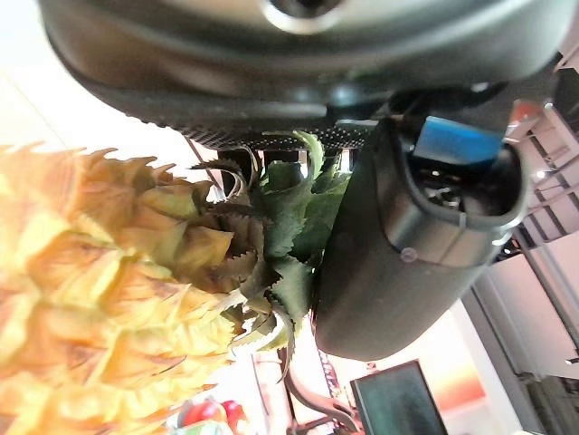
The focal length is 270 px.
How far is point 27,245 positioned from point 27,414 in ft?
0.128

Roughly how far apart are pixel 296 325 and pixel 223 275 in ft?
0.102

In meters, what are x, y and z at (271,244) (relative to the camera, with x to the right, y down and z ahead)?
(-0.009, 0.005, 0.083)

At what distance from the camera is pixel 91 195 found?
7.4 cm

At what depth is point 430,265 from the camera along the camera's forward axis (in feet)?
0.171

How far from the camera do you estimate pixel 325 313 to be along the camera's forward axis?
0.080 metres

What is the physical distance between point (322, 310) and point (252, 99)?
5.9 centimetres

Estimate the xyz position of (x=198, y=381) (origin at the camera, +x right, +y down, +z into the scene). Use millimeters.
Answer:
(-32, 48, 86)

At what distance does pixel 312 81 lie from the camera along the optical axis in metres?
0.047

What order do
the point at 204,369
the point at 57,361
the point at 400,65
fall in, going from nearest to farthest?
the point at 400,65
the point at 57,361
the point at 204,369

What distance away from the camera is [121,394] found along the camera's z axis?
0.071m

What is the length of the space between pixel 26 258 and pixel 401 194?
8.5 cm

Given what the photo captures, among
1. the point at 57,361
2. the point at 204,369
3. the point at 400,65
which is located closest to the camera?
the point at 400,65

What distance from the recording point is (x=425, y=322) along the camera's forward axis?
0.219 ft

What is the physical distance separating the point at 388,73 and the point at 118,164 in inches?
3.08

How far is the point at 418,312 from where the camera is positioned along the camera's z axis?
6.4 centimetres

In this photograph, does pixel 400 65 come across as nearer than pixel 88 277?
Yes

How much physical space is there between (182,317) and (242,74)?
6.3 cm

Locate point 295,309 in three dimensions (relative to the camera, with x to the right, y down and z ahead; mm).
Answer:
(-2, 27, 90)

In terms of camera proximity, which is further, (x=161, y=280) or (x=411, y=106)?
(x=161, y=280)

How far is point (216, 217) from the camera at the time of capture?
8.7cm

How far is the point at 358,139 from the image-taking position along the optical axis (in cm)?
7.2
